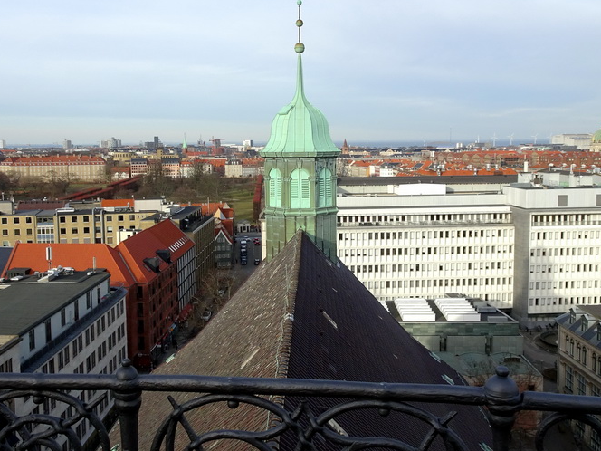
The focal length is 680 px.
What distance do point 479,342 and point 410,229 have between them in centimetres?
1747

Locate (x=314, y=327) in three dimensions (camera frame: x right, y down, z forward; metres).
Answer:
(0.19, 1.40, 9.41)

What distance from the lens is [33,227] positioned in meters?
58.4

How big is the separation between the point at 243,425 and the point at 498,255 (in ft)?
156

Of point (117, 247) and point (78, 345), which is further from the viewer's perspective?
point (117, 247)

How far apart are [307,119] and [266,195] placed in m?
2.70

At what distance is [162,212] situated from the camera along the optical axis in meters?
61.1

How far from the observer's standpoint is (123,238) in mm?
50040

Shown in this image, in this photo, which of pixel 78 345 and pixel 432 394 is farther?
pixel 78 345

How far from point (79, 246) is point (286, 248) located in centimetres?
2419

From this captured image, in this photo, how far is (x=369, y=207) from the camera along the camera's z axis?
4938 centimetres

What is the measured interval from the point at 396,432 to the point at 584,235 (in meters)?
46.5

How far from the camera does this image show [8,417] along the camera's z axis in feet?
9.37

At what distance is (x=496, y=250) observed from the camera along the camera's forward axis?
51.1 meters

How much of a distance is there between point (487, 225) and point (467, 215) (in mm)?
1624

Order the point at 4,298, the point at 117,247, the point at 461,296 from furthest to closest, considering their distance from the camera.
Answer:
the point at 461,296, the point at 117,247, the point at 4,298

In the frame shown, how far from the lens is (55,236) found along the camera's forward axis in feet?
188

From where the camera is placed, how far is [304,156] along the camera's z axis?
67.9ft

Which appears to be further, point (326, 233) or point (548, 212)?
point (548, 212)

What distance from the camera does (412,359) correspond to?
14.2 m

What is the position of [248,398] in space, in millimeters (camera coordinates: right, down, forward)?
(-206, 683, 2691)

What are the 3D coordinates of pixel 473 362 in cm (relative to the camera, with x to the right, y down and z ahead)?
(765, 605, 3028)

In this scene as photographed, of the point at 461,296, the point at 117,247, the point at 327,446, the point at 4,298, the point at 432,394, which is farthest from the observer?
the point at 461,296
